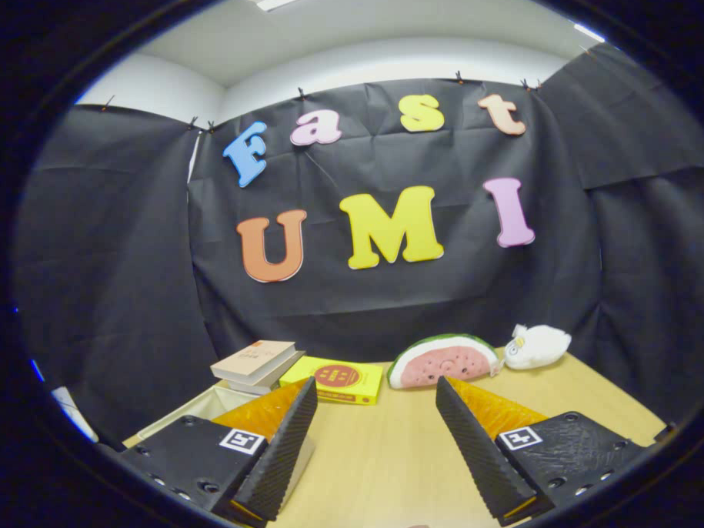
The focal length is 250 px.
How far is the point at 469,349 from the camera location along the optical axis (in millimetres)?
554

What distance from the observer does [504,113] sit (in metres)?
0.753

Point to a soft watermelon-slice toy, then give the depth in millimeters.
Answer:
[443,362], 563 millimeters

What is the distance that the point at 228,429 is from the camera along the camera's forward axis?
0.070m

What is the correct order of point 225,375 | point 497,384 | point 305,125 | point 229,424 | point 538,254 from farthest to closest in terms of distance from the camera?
1. point 305,125
2. point 538,254
3. point 225,375
4. point 497,384
5. point 229,424

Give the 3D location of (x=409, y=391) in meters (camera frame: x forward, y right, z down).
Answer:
(0.569, 0.145, 0.392)

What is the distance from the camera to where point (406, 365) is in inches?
23.03

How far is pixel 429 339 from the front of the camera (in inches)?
24.24

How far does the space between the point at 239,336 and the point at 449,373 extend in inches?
37.55

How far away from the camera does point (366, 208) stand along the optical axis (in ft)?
3.021

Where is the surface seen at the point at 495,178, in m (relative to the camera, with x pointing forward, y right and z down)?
(0.803, 0.550, -0.398)

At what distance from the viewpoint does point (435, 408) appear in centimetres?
46.0

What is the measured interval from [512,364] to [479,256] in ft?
1.524

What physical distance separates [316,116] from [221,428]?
123.6cm

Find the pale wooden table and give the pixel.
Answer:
(383,466)

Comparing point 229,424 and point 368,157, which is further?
point 368,157

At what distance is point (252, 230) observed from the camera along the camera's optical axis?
1031mm

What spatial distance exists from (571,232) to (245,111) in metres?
1.811

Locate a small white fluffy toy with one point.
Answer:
(537, 346)

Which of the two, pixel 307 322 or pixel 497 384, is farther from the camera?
pixel 307 322

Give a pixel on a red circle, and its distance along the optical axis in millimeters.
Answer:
(338, 379), 598 millimeters
